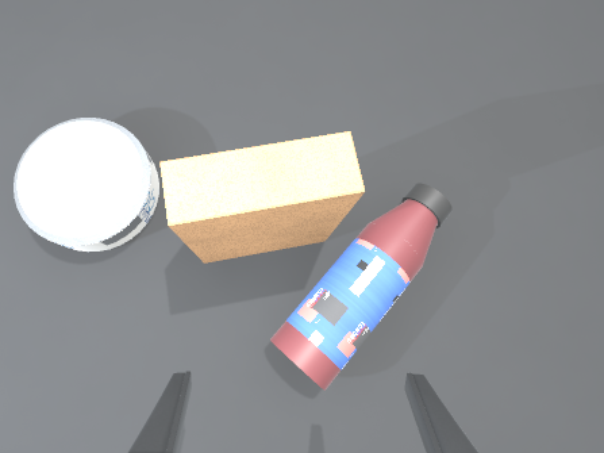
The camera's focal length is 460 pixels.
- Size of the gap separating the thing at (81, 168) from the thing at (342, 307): 112 mm
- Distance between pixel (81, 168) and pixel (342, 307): 182 mm
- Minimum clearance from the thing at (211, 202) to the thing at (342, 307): 14 mm
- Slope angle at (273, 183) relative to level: 0 deg
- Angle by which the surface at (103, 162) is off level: 0 deg
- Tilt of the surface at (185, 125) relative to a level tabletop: 0 deg
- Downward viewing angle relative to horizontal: 77 deg
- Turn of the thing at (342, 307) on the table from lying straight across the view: 49 deg
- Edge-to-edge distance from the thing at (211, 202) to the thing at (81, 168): 31 mm
